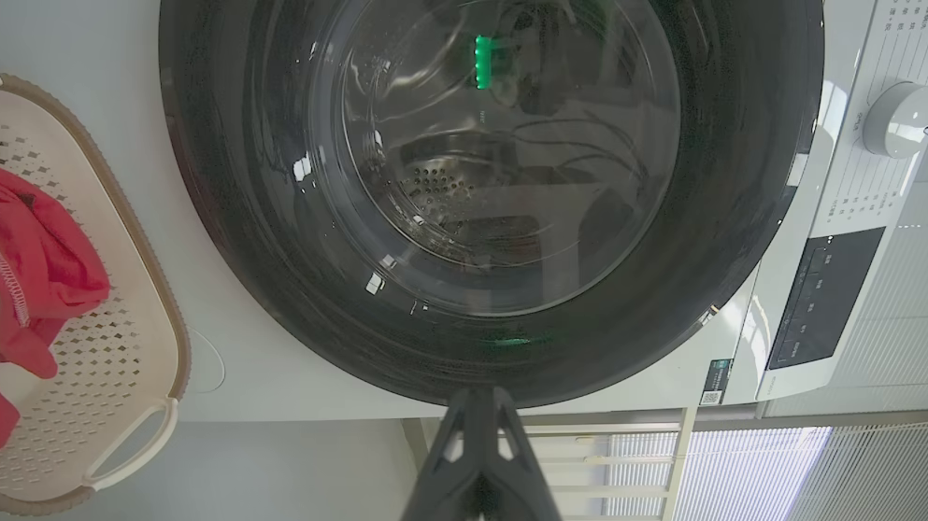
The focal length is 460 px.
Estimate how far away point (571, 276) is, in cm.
42.4
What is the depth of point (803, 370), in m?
0.494
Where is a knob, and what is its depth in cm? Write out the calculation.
Location: (905, 115)
Edges: (893, 158), (913, 83)
Apparent span = sqrt((913 - 893)**2 + (158 - 83)**2) = 78 px
Actual span ~ 5.6 cm
Distance from the camera = focal length * actual span / apparent span = 460 * 5.6 / 78 = 33.0 cm
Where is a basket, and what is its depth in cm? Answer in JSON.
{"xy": [120, 348], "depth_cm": 44.2}
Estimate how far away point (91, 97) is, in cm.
36.2
